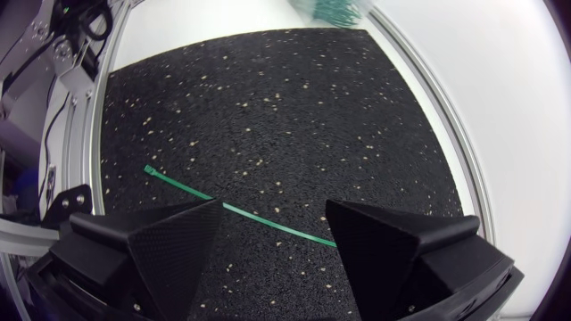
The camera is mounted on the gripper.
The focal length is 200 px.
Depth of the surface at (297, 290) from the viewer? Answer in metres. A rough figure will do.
0.20 m
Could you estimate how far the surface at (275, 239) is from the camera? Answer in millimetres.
223 mm
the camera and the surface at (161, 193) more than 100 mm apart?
Yes
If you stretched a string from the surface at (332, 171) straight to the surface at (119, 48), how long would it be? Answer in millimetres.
504 mm
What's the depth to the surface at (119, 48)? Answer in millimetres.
309 mm
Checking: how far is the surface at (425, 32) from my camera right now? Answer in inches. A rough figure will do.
14 in
